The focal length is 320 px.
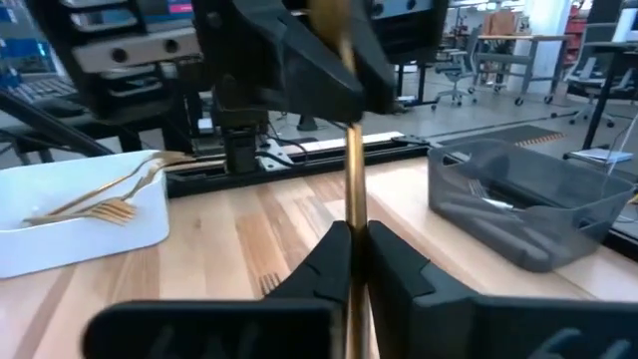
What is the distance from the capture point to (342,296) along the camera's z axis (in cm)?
6.2

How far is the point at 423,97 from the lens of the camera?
490.4 centimetres

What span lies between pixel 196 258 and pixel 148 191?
0.10 metres

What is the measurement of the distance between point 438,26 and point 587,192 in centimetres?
34.0

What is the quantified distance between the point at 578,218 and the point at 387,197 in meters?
0.24

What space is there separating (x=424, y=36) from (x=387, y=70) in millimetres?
105

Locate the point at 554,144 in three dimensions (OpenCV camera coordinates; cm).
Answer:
(232.7, -35.8, 323.8)

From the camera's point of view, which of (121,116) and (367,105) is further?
(121,116)

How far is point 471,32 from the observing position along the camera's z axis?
501.0cm

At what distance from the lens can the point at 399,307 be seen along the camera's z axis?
0.225 ft

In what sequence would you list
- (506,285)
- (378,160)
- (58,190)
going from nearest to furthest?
(506,285) < (58,190) < (378,160)

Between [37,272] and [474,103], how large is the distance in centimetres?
546.2

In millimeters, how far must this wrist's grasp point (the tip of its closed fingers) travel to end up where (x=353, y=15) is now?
82

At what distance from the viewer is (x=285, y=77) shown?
0.12 meters

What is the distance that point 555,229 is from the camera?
12.52 inches

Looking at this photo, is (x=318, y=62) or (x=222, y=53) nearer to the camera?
(x=318, y=62)

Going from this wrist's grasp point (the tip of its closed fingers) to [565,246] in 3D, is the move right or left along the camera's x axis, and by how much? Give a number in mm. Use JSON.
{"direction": "right", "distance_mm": 241}

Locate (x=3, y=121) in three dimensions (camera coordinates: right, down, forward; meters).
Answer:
(-0.543, -0.099, 0.545)

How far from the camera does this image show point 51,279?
341 millimetres

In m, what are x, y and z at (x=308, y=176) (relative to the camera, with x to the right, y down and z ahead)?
(-0.027, -0.007, 0.587)

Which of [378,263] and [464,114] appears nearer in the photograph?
[378,263]

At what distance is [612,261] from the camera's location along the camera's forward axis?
35.6 centimetres

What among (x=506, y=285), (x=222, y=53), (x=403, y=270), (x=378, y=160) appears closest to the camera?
(x=403, y=270)

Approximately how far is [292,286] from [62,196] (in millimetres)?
514

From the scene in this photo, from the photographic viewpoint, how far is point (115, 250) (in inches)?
14.71

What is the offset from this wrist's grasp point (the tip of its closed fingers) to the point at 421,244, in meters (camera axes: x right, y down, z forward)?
(0.107, 0.060, 0.282)

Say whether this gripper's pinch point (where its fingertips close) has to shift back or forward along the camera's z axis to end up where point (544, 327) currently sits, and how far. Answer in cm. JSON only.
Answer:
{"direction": "back", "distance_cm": 7.4}
